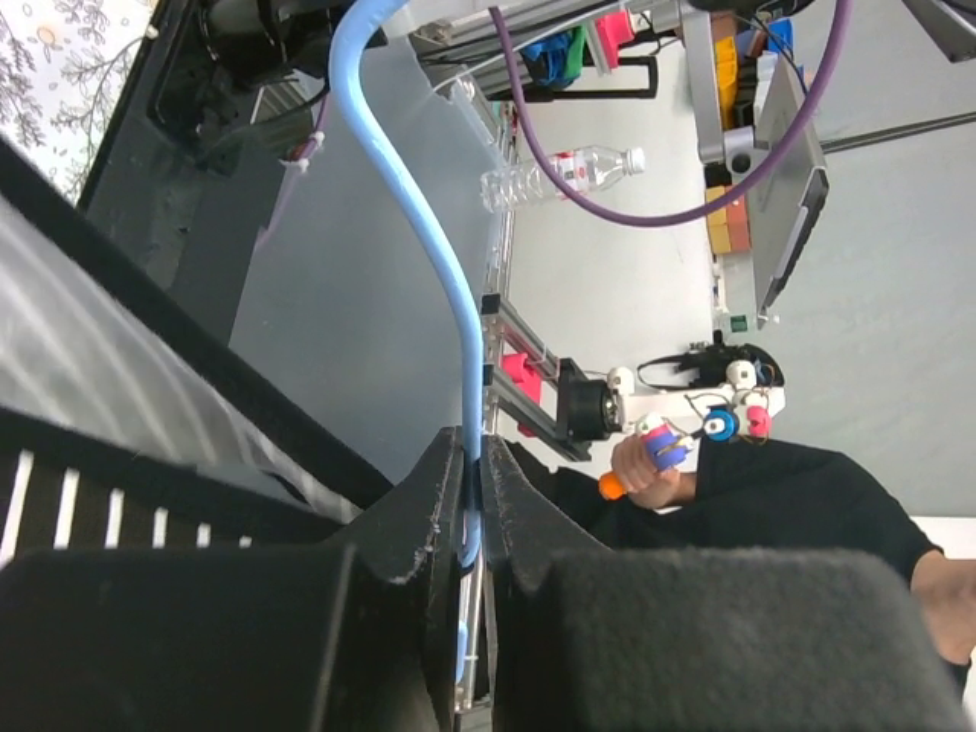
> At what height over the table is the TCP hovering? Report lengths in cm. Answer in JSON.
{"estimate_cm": 29.0}
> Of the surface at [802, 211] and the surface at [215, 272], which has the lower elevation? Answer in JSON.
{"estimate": "surface at [215, 272]"}
